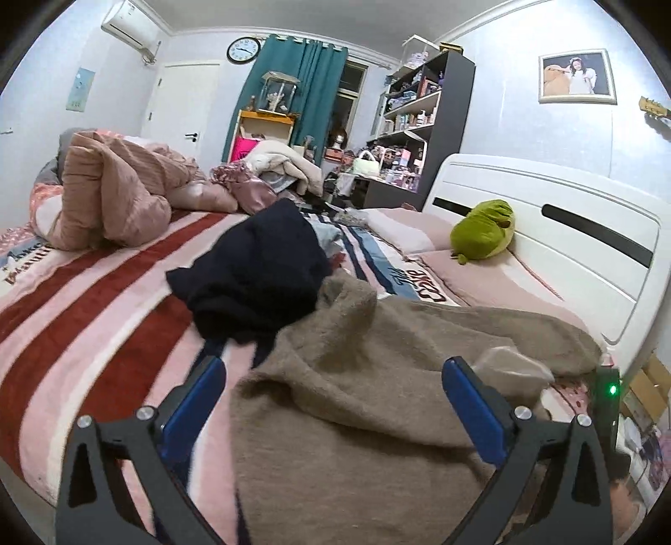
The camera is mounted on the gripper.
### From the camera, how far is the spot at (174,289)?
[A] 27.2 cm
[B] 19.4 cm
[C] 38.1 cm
C

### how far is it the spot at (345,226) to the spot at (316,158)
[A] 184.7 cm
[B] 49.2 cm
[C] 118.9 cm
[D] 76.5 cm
A

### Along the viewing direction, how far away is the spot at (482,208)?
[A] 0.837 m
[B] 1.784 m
A

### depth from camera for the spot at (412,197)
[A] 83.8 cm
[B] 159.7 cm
B

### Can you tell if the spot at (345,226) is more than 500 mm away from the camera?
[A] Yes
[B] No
A

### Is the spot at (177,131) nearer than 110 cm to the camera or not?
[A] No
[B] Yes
A

